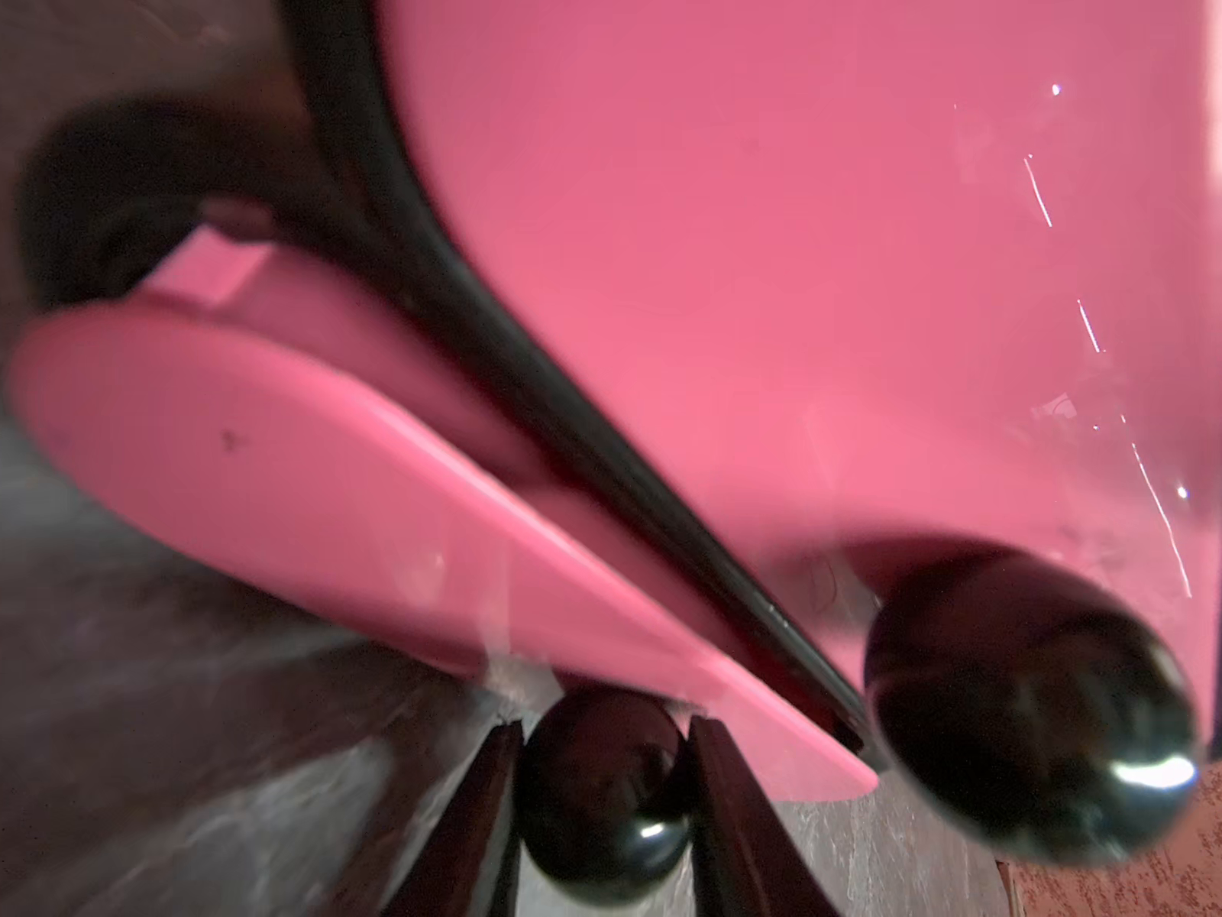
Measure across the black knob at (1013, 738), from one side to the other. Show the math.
True span ~ 2.9 cm
Opposite edges: (959, 825), (1105, 593)
Span in pixels = sqrt((1105 - 959)**2 + (825 - 593)**2) = 274 px
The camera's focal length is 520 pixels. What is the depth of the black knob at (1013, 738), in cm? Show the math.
Depth = focal length * true span / span in pixels = 520 * 2.9 / 274 = 5.5 cm
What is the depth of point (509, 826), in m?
0.078
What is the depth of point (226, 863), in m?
0.072
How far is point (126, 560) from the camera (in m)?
0.073
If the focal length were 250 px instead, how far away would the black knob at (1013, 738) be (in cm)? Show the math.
Depth = focal length * true span / span in pixels = 250 * 2.9 / 274 = 2.6 cm
